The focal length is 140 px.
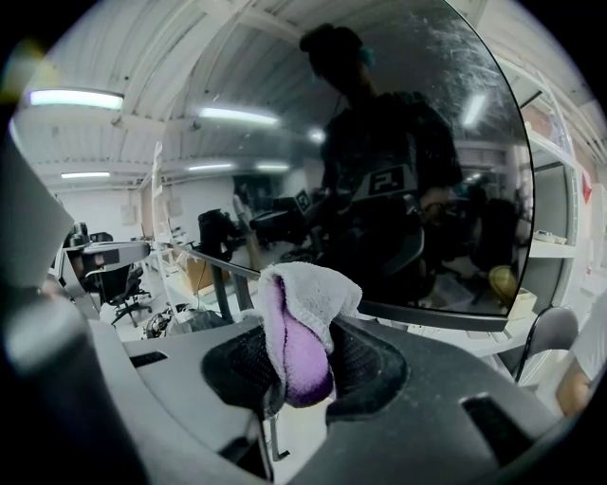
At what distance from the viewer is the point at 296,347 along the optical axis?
0.222 ft

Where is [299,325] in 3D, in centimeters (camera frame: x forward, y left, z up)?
(7.3, 0.4, -4.6)

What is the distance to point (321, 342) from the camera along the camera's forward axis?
0.244ft

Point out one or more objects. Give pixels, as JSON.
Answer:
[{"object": "screen", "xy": [407, 160]}]

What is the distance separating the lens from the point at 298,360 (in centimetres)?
6.5

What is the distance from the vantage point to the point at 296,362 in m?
0.065

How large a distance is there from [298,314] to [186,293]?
1361 millimetres

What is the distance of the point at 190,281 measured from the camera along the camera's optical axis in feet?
2.814

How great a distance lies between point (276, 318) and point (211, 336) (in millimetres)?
34

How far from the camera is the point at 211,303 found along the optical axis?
784mm

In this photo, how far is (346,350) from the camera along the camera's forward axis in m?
0.071

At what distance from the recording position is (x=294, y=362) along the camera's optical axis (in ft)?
0.212

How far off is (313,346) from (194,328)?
2.403 ft

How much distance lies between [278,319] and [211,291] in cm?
112.0

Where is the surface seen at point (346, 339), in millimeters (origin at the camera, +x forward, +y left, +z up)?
(72, -23, -56)
